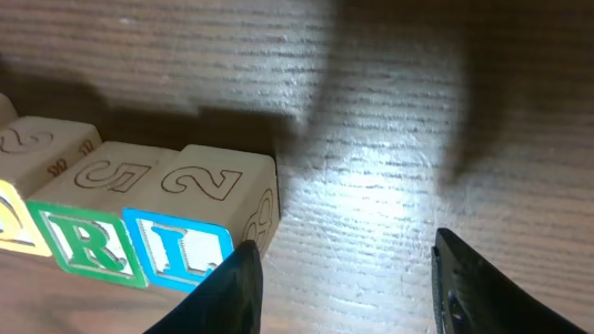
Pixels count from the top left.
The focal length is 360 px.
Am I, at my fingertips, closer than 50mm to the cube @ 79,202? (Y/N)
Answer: N.
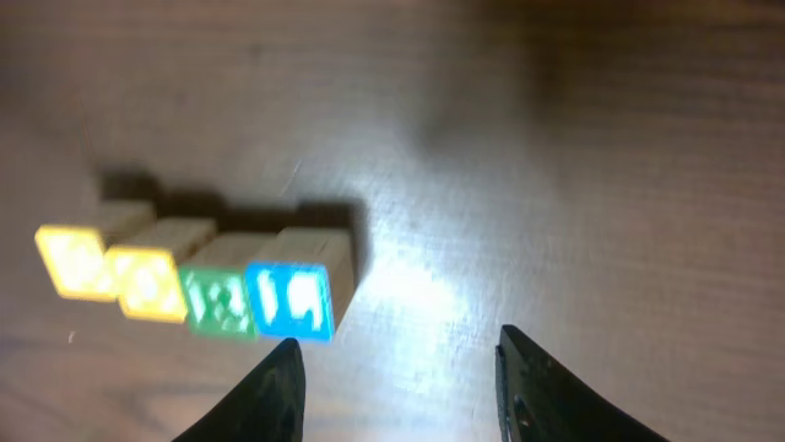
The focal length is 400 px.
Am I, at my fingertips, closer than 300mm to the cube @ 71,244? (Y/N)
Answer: Y.
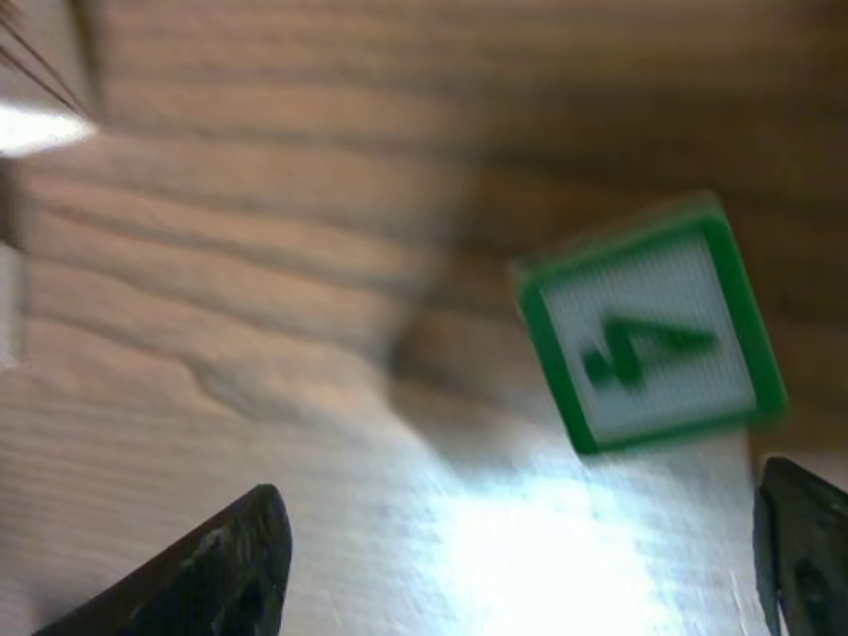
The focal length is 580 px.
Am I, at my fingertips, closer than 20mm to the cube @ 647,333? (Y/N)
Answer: N.
